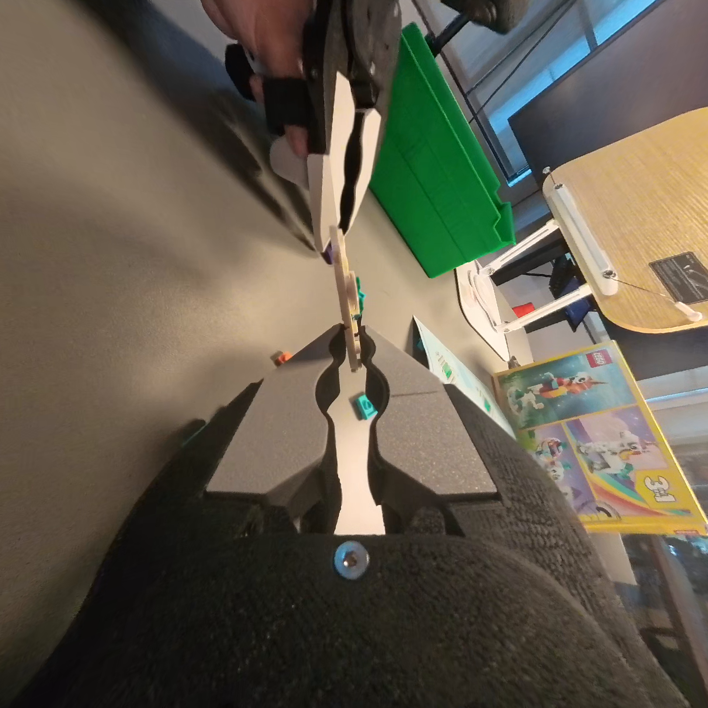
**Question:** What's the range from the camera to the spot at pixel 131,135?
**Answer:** 15.4 cm

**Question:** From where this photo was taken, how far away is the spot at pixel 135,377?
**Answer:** 11.8 cm

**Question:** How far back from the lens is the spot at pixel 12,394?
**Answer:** 9.3 cm

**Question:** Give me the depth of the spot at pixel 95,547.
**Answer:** 9.4 cm

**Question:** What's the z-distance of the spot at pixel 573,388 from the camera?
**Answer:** 35.0 cm

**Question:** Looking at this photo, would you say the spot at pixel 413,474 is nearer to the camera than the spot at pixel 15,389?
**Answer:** Yes

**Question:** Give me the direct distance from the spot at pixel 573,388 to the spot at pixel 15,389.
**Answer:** 44.6 cm

